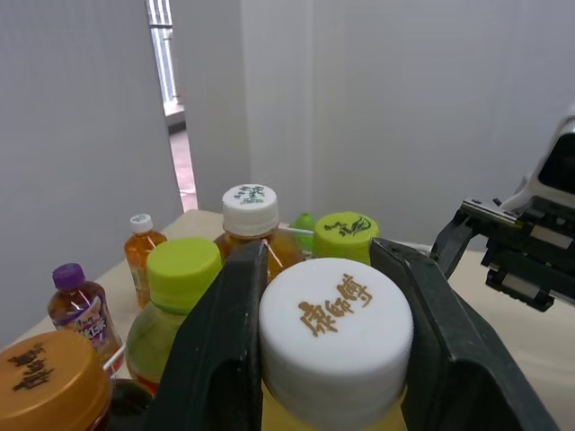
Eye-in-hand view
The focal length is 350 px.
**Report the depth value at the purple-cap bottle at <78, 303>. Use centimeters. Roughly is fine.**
37 cm

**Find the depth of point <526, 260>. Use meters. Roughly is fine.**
0.17 m

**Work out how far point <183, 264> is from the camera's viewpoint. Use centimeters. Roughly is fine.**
14 cm

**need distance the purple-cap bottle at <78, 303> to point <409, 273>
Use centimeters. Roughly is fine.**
39 cm

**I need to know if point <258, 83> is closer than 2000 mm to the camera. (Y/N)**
Y

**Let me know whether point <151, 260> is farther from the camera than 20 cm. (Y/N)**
N

